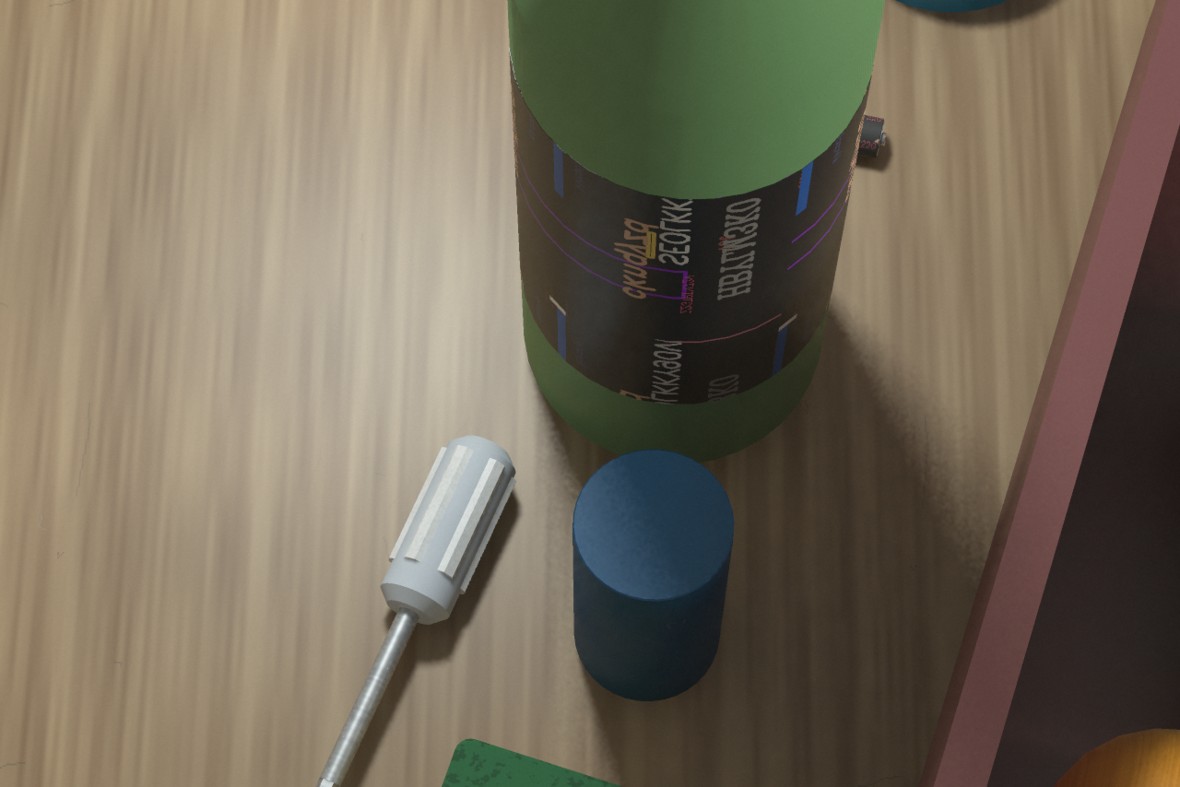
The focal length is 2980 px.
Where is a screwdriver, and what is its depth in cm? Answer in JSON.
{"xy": [430, 567], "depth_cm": 71.2}
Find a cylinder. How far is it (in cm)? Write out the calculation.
Pixel: (650, 573)
Edge pixels: (573, 575), (727, 575)
Apparent size = 727 − 573 = 154 px
Real size ≈ 3.4 cm
Depth = focal length × real size ÷ apparent size = 2980 × 3.4 ÷ 154 = 65.8 cm
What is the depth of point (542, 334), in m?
0.713
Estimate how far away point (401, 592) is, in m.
0.711
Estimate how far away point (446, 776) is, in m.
0.686
